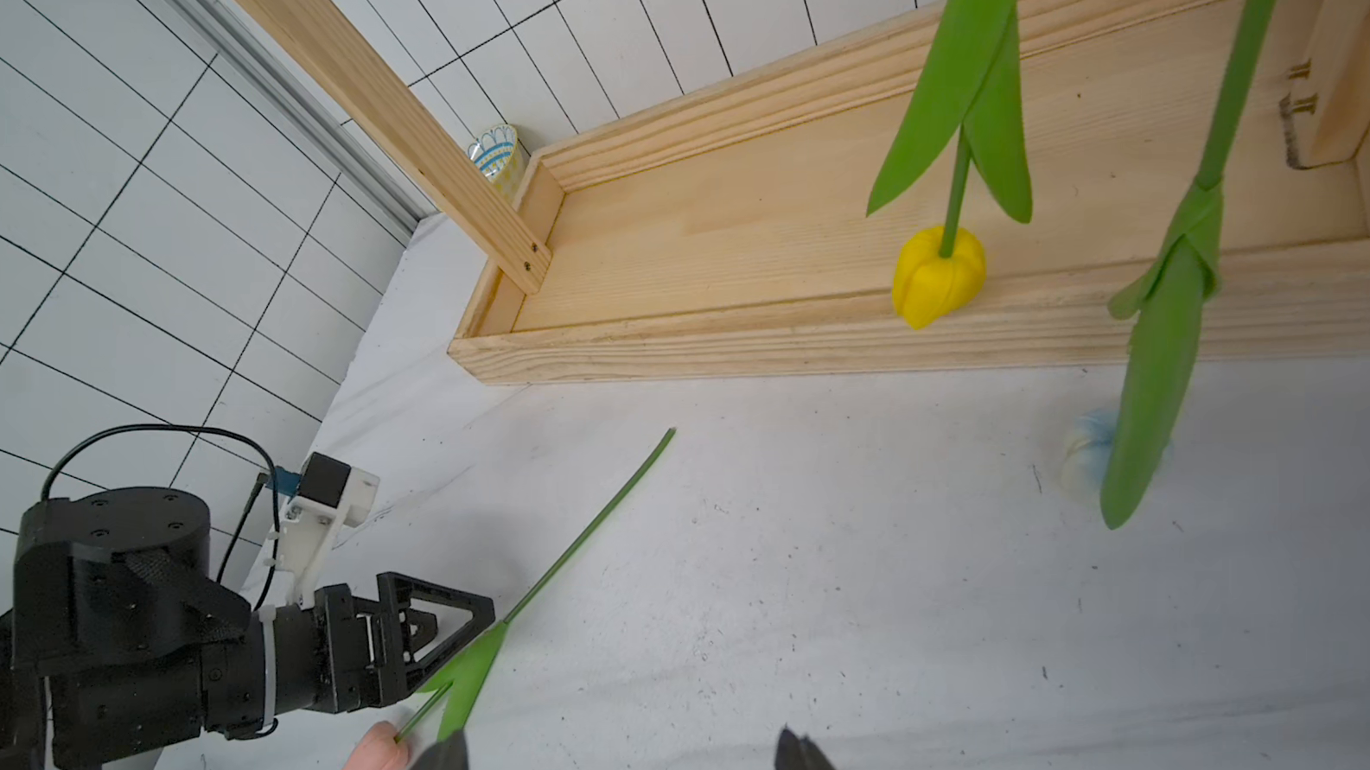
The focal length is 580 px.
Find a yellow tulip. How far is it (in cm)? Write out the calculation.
Location: (938, 283)
Edges: (916, 235), (955, 309)
Size in the image = √((955 - 916)² + (309 - 235)²) = 84 px
Physical size ≈ 4.0 cm
Distance = focal length · physical size / size in the image = 580 · 4.0 / 84 = 27.6 cm
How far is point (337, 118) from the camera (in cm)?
75.6
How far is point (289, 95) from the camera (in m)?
0.733
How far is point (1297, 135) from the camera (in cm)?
27.5
